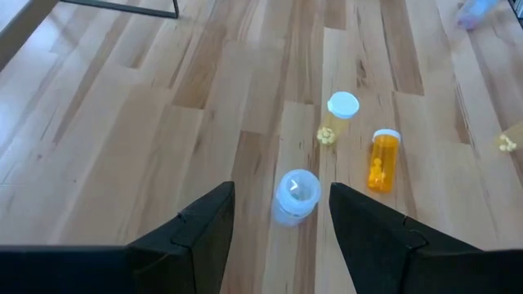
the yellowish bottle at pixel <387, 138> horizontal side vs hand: Right
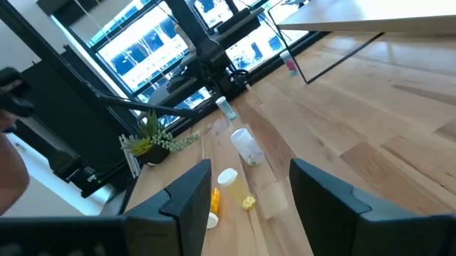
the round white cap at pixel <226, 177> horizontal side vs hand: Left
